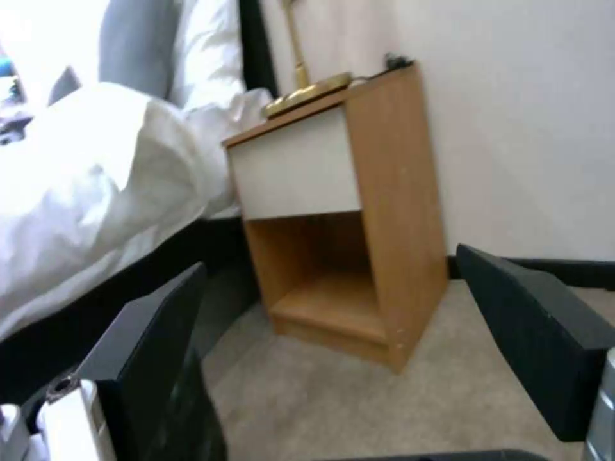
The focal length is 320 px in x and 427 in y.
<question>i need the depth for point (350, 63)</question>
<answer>About 34.5 inches.</answer>
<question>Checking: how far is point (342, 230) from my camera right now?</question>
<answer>About 40.4 inches.</answer>
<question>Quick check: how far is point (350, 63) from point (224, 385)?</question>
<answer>About 28.6 inches.</answer>
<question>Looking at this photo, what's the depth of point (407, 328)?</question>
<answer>About 26.6 inches.</answer>
